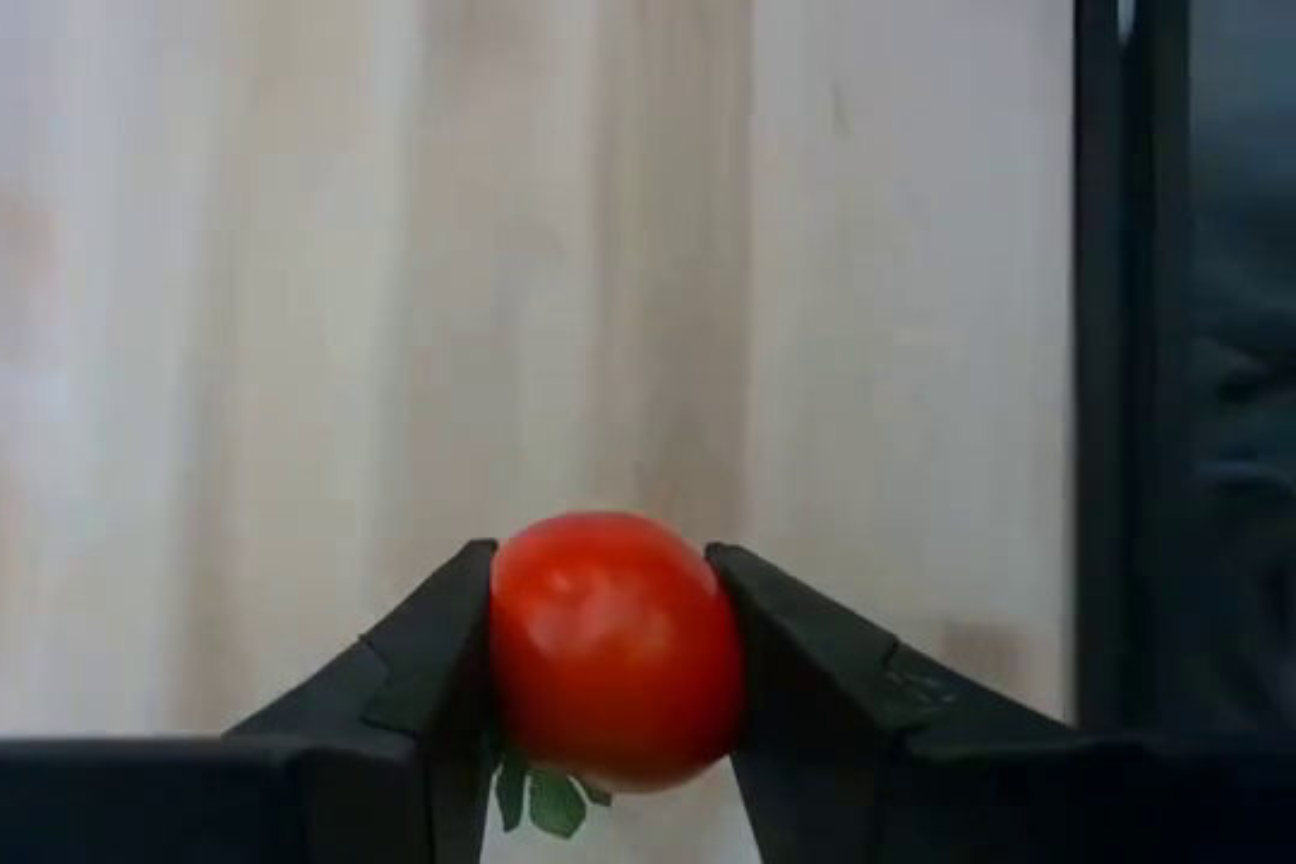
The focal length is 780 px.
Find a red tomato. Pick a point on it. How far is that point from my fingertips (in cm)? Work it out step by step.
Where the fingertips would meet: at (607, 575), depth ≈ 11.0 cm
Red tomato: at (618, 649), depth ≈ 7.9 cm
Ahead = object depth - fingertip depth = 7.9 - 11.0 = -3.1 cm
Right of the fingertips ≈ -0.2 cm
Down from the fingertips ≈ 0.2 cm
Distance = √(ahead² + right² + down²) = √((-3.1)² + (-0.2)² + 0.2²) = 3.1 cm
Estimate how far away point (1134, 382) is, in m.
0.15
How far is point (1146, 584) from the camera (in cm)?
14.4
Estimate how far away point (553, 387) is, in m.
0.16
